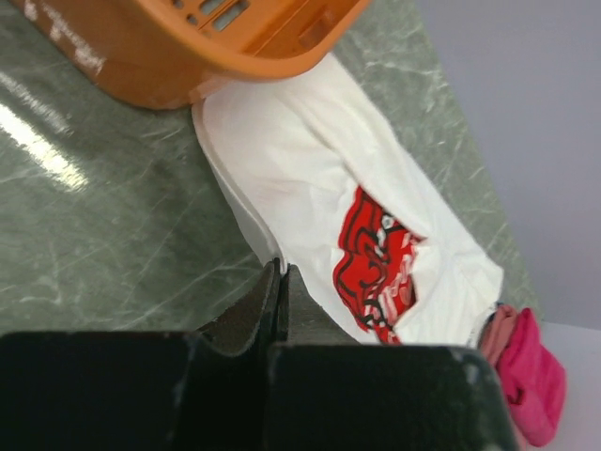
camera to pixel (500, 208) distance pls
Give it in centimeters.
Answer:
That's 73.0 centimeters.
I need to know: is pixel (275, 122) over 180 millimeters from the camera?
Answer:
yes
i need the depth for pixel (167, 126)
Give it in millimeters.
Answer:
The depth is 312 millimeters.
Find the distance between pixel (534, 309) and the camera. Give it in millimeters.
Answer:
The camera is 862 millimeters from pixel (534, 309).
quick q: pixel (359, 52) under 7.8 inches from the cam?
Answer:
no
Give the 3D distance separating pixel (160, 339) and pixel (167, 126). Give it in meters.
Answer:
Best guess: 0.311 meters.
